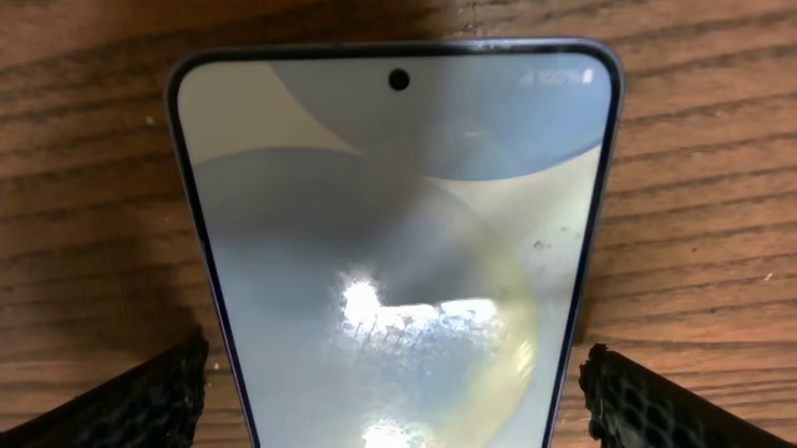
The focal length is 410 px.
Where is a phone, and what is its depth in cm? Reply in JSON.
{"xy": [394, 163], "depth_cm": 7.6}
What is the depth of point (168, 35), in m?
0.067
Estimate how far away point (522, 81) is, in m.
0.071
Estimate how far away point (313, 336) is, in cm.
9.2
